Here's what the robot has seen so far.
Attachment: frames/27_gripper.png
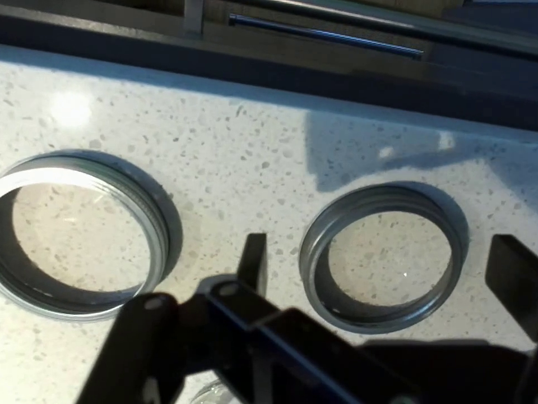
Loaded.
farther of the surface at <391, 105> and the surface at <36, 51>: surface at <391, 105>
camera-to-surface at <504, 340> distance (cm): 26.1
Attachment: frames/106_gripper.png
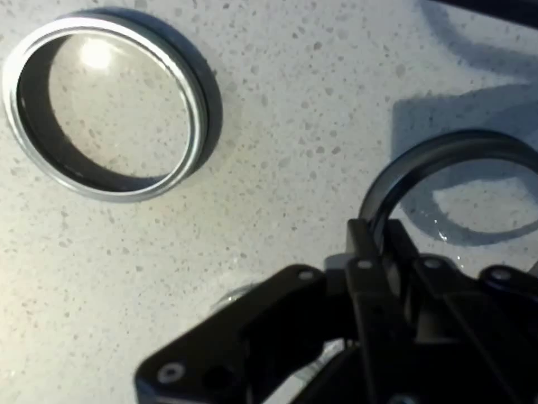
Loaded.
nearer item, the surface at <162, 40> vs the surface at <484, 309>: surface at <484, 309>
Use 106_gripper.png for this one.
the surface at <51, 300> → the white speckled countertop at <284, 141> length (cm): 17.8
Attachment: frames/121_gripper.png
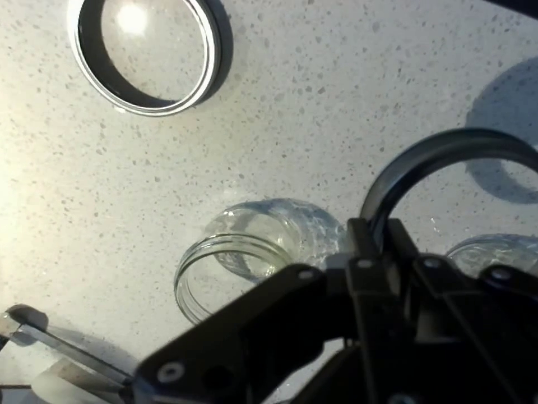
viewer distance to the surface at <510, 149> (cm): 15.1
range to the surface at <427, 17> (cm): 23.7
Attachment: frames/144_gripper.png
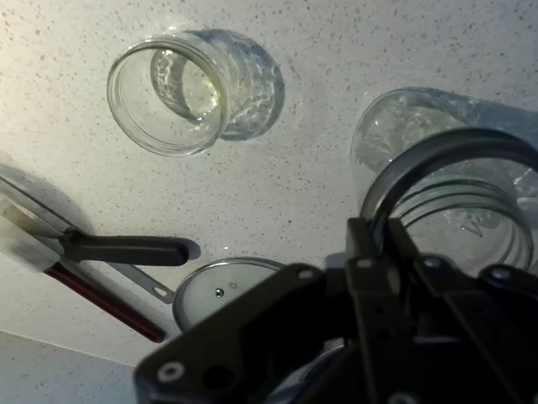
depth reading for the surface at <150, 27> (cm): 32.9
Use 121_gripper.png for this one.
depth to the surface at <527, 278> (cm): 11.3
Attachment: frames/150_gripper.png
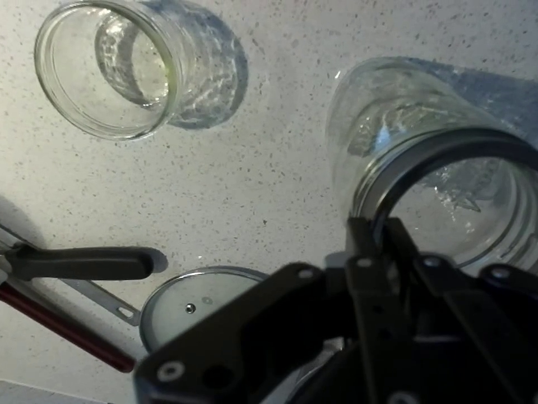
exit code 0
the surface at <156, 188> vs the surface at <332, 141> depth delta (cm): 5.2
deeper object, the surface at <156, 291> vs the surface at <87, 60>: surface at <156, 291>
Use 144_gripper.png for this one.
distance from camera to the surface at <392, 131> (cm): 34.4
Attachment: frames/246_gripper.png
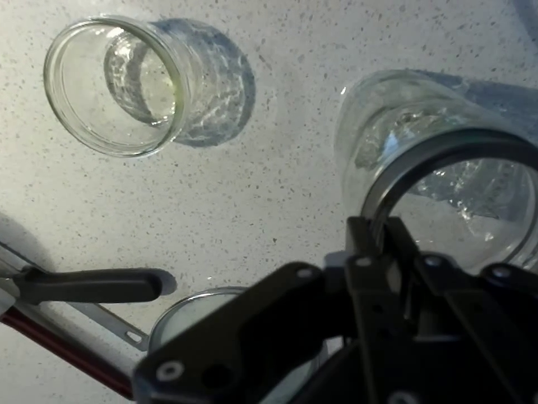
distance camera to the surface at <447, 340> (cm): 9.4
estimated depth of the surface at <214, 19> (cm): 29.4
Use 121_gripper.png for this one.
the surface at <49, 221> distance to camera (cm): 34.0
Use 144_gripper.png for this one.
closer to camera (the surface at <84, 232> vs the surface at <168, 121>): surface at <168, 121>
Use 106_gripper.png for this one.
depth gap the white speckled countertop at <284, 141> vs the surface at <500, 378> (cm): 13.8
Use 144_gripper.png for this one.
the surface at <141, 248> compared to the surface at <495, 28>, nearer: surface at <495, 28>
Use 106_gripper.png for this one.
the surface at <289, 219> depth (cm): 23.3
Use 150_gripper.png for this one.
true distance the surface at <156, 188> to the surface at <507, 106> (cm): 29.7
